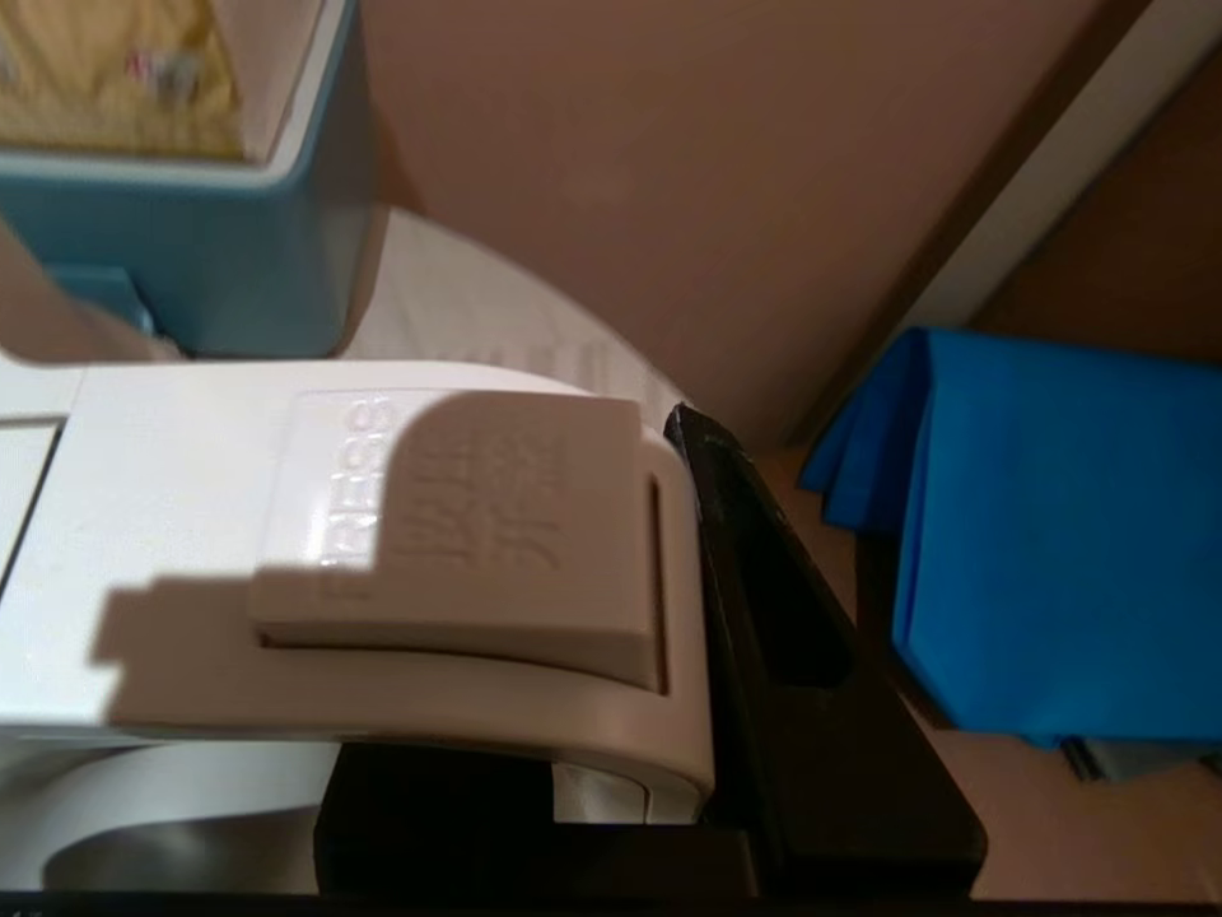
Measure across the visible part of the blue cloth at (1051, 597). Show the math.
Real size ≈ 25.3 cm
Endpoints: (1032, 741), (1086, 349)
Apparent size = √((1086 - 1032)² + (741 - 349)²) = 396 px
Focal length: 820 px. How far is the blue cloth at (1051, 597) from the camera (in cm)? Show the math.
Distance from the camera = focal length × real size / apparent size = 820 × 25.3 / 396 = 52.4 cm
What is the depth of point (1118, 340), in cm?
55.9
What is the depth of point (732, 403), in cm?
66.7
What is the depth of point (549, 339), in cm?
32.9
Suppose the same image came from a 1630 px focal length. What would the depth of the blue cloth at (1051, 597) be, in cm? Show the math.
Distance from the camera = focal length × real size / apparent size = 1630 × 25.3 / 396 = 104.1 cm
